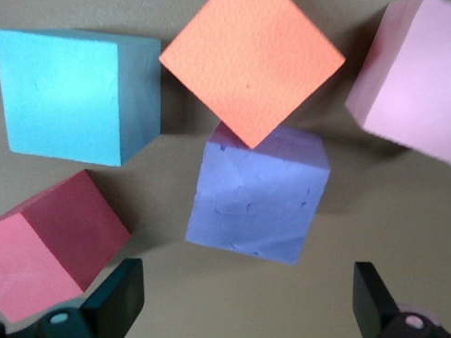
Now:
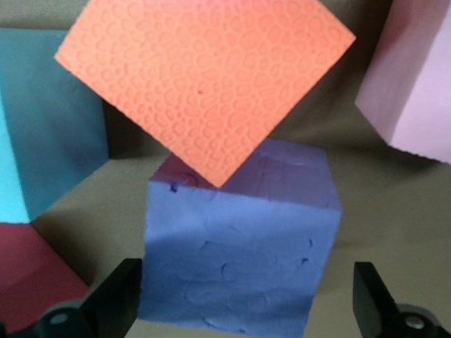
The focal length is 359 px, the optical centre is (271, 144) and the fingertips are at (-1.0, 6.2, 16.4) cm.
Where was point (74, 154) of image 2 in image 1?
[144, 126]
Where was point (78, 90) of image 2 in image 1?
[150, 81]
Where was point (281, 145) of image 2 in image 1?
[290, 130]
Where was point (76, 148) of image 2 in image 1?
[145, 122]
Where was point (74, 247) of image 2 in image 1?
[123, 200]
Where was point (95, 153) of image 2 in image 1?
[154, 128]
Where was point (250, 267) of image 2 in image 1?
[266, 206]
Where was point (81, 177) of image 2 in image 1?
[145, 143]
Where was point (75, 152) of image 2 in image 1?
[144, 125]
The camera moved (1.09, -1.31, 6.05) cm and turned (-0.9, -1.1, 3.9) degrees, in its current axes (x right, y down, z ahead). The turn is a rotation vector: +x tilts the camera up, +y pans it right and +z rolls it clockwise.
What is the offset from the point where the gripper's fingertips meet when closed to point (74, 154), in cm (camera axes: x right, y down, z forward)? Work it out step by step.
Match in image 1: (144, 126)
Lens distortion: small
Corrected for the turn = (144, 126) rotated by (0.9, 1.1, -3.9) degrees = (150, 129)
Disparity in x = 150 - 74 = 76 px
Pixels from centre = 150 - 271 = -121 px
Depth = (focal length · move right - pixels from centre · move ahead) / disparity = (359 · 1.09 - (-121) · 6.05) / 76 = (391.31 - (-732.05)) / 76 = 1123.36 / 76 = 14.8 cm
Right of the camera = (x - centre x) · depth / focal length = (74 - 271) · 14.8 / 359 = -8.1 cm
Down from the camera = (y - centre y) · depth / focal length = (154 - 144) · 14.8 / 359 = 0.4 cm
From the fingertips = (right, down, depth) - fingertips = (-8.1, 0.4, 14.8) - (-1.0, 6.2, 16.4) = (-7.1, -5.8, -1.6) cm
Is that point where the fingertips would close? no
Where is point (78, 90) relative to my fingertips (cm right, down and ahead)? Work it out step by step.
Match in image 1: (150, 81)
Lens distortion: small
Corrected for the turn = (150, 81) rotated by (0.9, 1.1, -3.9) degrees = (153, 84)
Disparity in x = 153 - 78 = 75 px
Pixels from centre = 153 - 271 = -118 px
Depth = (focal length · move right - pixels from centre · move ahead) / disparity = (359 · 1.09 - (-118) · 6.05) / 75 = (391.31 - (-713.9)) / 75 = 1105.21 / 75 = 14.7 cm
Right of the camera = (x - centre x) · depth / focal length = (78 - 271) · 14.7 / 359 = -7.9 cm
Down from the camera = (y - centre y) · depth / focal length = (90 - 144) · 14.7 / 359 = -2.2 cm
From the fingertips = (right, down, depth) - fingertips = (-7.9, -2.2, 14.7) - (-1.0, 6.2, 16.4) = (-6.9, -8.4, -1.7) cm
Is that point where the fingertips would close? no
